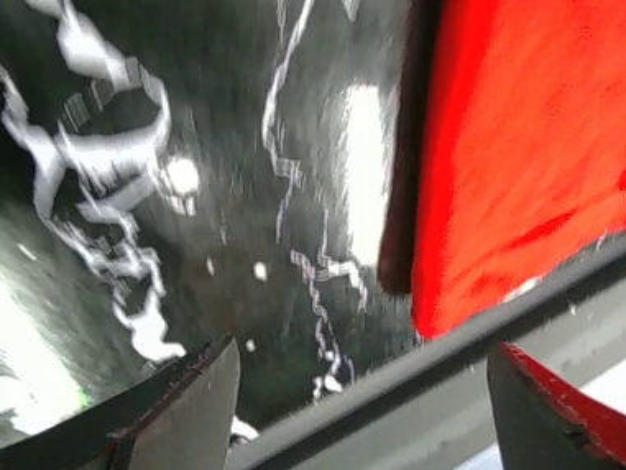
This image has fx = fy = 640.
The estimated depth of the surface at (x=444, y=245) from the camera is 0.17 meters.
In this image, the depth of the surface at (x=130, y=166) is roughly 0.13 meters.
The surface at (x=322, y=53) is at a depth of 0.13 meters.
